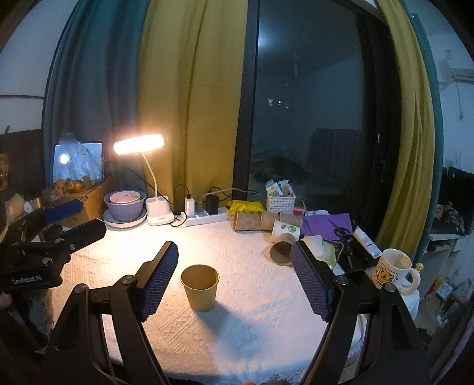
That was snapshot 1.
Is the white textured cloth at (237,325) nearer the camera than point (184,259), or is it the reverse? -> The white textured cloth at (237,325), I think.
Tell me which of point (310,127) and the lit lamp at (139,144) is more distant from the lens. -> Point (310,127) is farther.
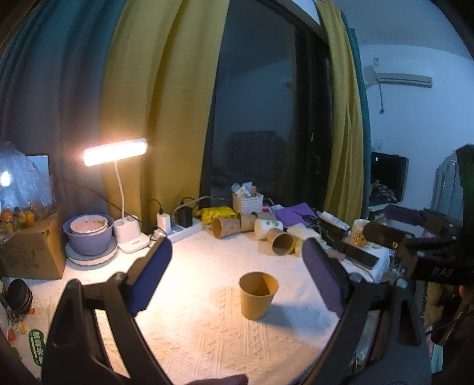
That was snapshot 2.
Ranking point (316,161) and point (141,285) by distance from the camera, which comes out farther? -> It would be point (316,161).
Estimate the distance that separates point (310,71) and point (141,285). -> roughly 1464 mm
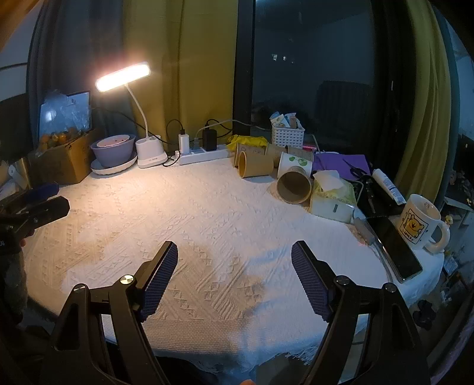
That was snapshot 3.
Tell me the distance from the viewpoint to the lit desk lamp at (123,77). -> Around 322 mm.
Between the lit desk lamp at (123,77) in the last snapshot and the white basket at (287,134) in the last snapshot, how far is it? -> Somewhere around 495 mm.
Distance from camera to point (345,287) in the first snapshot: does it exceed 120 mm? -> no
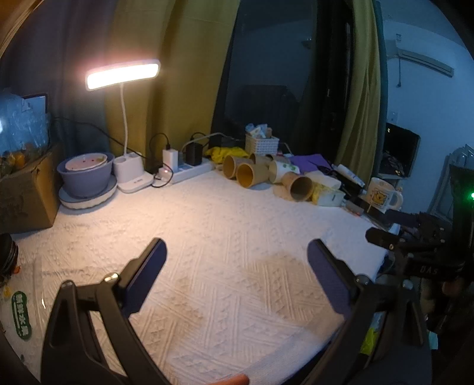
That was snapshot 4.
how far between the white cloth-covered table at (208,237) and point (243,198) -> Somewhere around 171 mm.
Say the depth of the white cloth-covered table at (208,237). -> It's roughly 317 mm from the lens.
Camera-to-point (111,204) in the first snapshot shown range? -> Depth: 508 mm.
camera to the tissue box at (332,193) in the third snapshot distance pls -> Close to 297 mm.
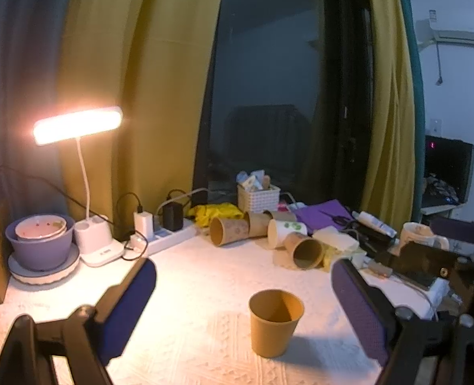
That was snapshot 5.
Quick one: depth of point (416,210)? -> 1001 mm from the camera.
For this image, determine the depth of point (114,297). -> Around 79 mm.
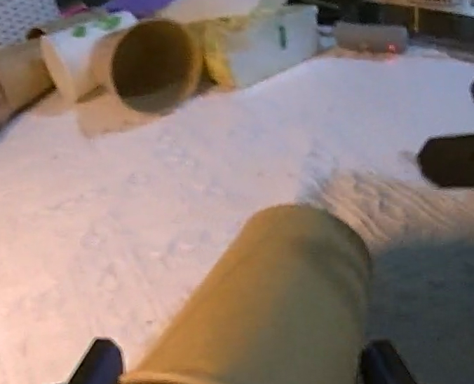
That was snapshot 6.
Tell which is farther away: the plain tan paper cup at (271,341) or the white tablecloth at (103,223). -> Probably the white tablecloth.
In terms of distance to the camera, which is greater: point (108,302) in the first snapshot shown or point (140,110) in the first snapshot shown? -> Point (140,110) in the first snapshot shown, it's more distant.
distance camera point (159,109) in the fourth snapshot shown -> Depth: 451 mm.
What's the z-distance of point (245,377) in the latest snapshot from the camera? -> I'd say 82 mm.
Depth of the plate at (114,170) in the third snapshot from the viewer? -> 465 mm, roughly.
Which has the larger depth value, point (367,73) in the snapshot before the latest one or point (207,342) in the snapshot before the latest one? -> Point (367,73) in the snapshot before the latest one sits farther back.
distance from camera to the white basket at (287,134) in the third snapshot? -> Approximately 518 mm.
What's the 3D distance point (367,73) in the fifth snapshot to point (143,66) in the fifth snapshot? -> approx 1098 mm
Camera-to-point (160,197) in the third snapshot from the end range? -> Approximately 413 mm.
